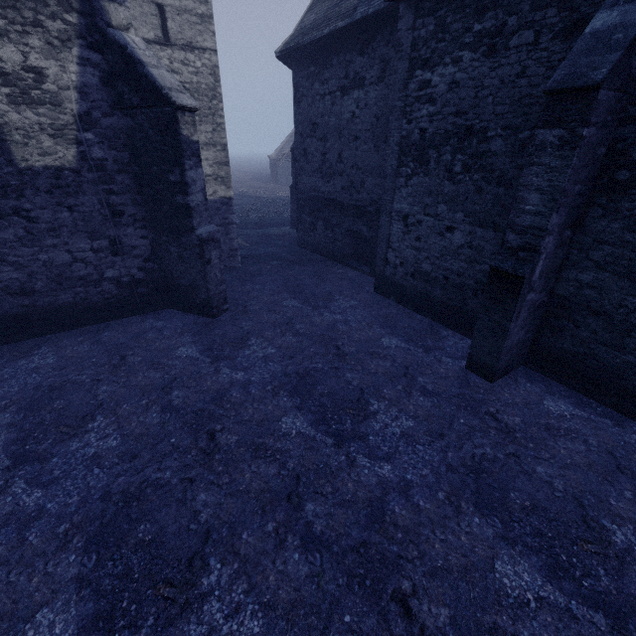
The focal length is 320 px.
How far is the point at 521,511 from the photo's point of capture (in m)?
4.02

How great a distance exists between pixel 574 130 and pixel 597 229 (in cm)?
172

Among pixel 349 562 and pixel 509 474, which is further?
pixel 509 474

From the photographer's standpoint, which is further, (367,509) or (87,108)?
(87,108)

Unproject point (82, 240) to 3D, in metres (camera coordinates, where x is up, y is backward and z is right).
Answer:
(1.79, -7.39, -5.46)

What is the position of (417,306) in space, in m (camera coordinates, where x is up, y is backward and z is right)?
(0.32, -8.79, 2.76)

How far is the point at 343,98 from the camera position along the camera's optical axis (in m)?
10.0

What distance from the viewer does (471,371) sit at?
653cm

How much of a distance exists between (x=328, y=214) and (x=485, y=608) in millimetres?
11527

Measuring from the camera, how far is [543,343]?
629 centimetres

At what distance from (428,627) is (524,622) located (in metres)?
0.94

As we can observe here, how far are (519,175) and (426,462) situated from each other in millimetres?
5362

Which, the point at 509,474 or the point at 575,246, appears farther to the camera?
the point at 575,246

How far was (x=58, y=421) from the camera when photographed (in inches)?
209

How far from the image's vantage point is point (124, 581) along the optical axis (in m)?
3.35

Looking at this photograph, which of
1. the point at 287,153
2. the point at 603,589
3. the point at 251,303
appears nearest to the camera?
the point at 603,589

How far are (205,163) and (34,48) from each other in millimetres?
4696

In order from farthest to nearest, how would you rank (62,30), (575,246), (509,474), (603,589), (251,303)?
(251,303)
(62,30)
(575,246)
(509,474)
(603,589)

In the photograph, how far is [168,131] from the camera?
6527 millimetres

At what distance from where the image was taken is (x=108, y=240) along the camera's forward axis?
25.1 ft

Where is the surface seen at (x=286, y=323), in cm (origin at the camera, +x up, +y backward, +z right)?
(-14, -832, -82)

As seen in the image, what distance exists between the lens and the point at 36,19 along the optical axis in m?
5.74

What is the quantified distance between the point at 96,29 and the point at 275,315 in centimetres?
686
